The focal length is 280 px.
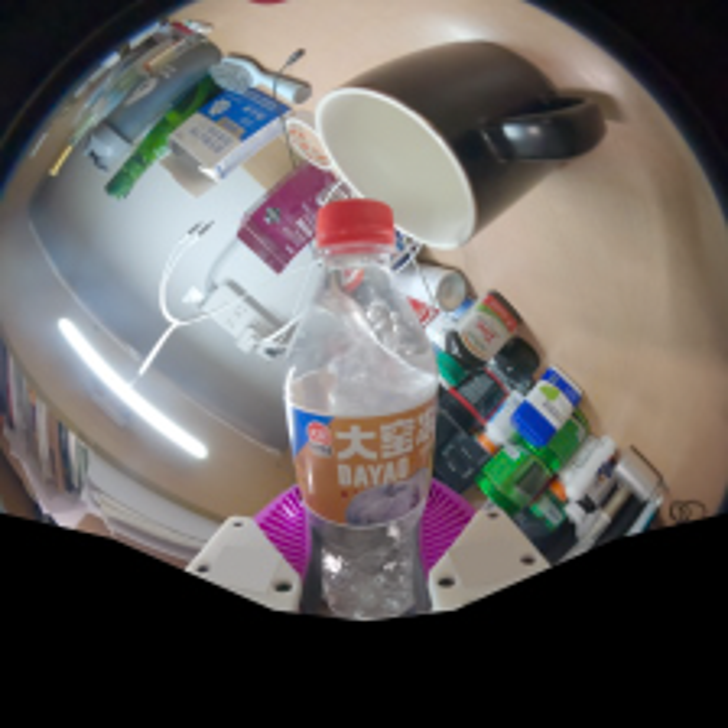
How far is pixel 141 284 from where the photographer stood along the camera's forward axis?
45.3 centimetres

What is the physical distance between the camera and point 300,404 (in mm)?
83

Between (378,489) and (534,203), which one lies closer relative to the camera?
(378,489)

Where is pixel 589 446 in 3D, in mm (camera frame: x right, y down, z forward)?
(331, 125, 304)

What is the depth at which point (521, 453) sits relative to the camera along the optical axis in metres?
0.341

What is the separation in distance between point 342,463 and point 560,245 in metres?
0.209

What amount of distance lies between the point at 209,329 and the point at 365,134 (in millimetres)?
574

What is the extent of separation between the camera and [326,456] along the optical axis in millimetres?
83

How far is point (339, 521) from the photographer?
0.091 meters

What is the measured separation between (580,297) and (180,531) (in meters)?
0.518

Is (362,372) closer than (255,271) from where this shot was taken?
Yes

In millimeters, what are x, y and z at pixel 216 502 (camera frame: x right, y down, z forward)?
(-217, 203, 333)

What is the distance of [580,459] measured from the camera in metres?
0.305

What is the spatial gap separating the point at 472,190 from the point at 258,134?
1.110 feet

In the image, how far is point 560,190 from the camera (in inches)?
4.72

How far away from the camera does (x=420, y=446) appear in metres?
0.089

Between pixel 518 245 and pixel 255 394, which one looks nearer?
pixel 518 245
